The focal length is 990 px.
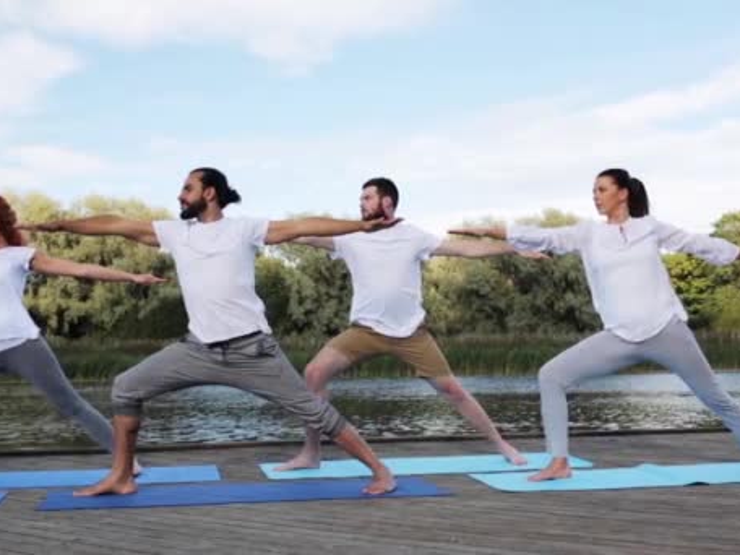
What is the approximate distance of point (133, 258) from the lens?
3490 centimetres

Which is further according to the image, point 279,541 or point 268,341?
point 268,341

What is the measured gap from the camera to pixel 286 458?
653cm

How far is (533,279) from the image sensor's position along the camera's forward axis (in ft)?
128

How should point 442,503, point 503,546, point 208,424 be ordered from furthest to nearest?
point 208,424, point 442,503, point 503,546

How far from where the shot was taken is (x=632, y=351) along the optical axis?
18.3 ft

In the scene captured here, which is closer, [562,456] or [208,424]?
[562,456]

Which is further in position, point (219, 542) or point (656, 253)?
point (656, 253)

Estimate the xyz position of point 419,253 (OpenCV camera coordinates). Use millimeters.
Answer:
(301, -143, 6074)

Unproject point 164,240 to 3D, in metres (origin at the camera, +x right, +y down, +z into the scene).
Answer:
(-1.03, -0.18, 4.94)

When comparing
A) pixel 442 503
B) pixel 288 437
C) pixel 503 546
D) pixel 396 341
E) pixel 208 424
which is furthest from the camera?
pixel 208 424

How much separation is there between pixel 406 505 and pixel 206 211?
1758mm

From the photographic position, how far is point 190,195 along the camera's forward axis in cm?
493

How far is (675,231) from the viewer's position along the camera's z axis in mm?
5722

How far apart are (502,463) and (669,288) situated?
1503 millimetres

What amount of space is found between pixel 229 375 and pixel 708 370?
2.74 m

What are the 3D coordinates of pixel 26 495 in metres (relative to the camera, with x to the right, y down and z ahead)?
(-1.76, 1.12, 5.03)

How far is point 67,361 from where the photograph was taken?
1971 cm

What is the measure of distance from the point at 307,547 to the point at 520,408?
11326 mm

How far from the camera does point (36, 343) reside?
5.27 m

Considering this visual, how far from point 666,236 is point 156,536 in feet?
10.8

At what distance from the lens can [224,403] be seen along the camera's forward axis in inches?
642

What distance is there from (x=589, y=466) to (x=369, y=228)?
242 centimetres
